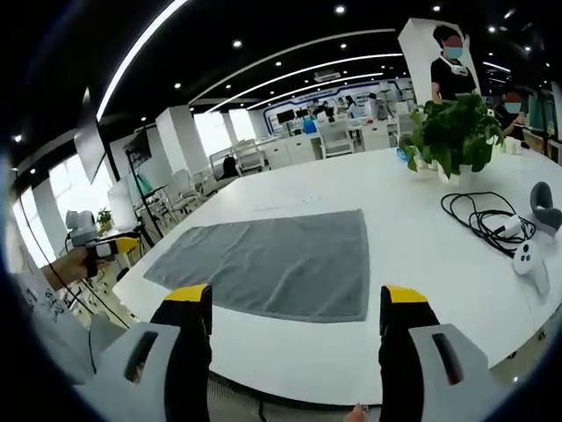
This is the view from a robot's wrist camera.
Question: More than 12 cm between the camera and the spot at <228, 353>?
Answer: Yep

